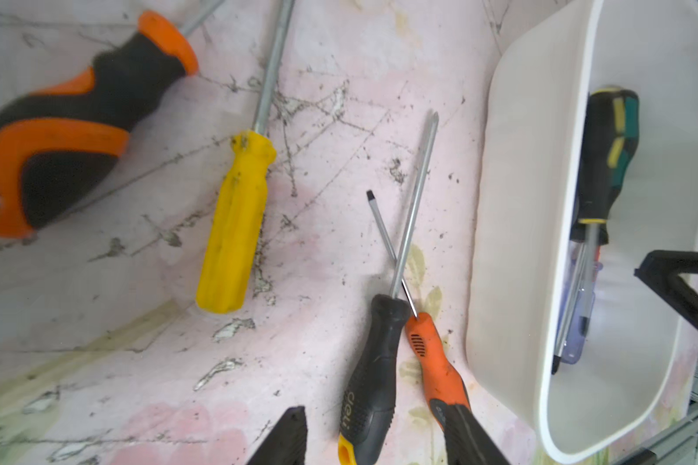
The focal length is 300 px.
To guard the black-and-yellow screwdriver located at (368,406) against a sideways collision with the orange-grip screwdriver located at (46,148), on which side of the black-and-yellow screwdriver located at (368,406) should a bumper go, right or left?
Left
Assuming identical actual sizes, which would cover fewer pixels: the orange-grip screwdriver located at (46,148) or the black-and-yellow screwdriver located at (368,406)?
The black-and-yellow screwdriver
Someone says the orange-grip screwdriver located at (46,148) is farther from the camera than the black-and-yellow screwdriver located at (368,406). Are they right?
No
